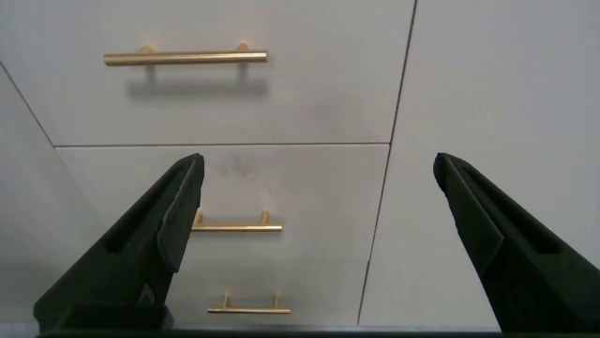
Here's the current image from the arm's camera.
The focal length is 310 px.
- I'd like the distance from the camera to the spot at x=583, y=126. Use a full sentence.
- The range from the camera to the spot at x=583, y=126 is 333 mm.
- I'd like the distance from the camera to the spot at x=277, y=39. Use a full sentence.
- The range from the camera to the spot at x=277, y=39 is 277 mm.
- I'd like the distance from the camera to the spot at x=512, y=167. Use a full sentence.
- The range from the camera to the spot at x=512, y=167 is 371 mm.
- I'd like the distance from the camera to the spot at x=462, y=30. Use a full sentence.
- The range from the camera to the spot at x=462, y=30 is 270 mm.
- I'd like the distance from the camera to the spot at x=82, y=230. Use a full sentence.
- The range from the camera to the spot at x=82, y=230 is 461 mm.
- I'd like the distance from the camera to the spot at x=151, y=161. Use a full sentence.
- The range from the camera to the spot at x=151, y=161 is 367 mm.
